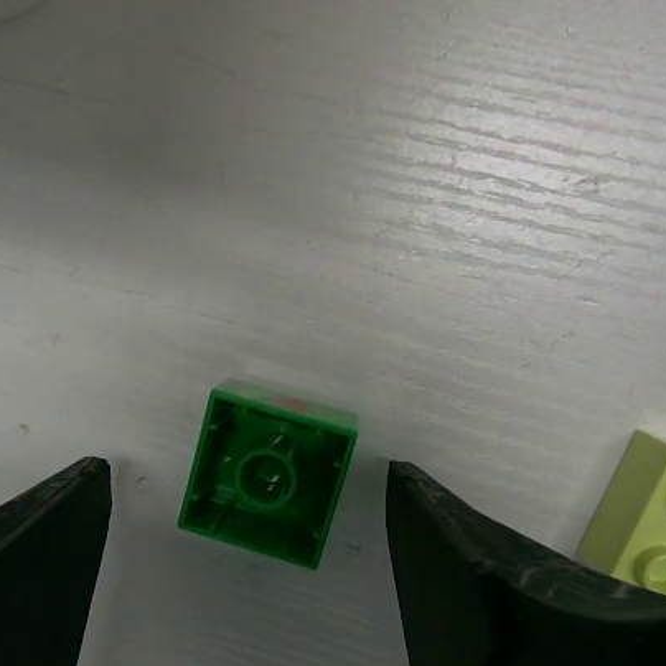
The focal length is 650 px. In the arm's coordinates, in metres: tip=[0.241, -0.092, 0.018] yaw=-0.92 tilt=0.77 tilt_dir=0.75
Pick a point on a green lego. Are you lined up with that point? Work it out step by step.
Green lego: at (274, 452)
Going straight down, the gripper lands at: (244, 474)
Error right in the image ≈ 0.007 m
Error up in the image ≈ 0.008 m
Image right, in the arm's axes = (cos(yaw), sin(yaw)) = (cos(-0.92), sin(-0.92)) = (0.606, -0.796)
Image up, in the arm's axes = (-sin(yaw), cos(yaw)) = (0.796, 0.606)
Move = error right · image right + error up · image up = 0.007 · (0.606, -0.796) + 0.008 · (0.796, 0.606) = (0.011, -0.001) m
New position = tip + move = (0.241, -0.092) + (0.011, -0.001) = (0.252, -0.093) m
Length of the move = √(0.011² + (-0.001)²) = 0.011 m
Lined up (within 0.02 m)? 0.011 < 0.02, so yes
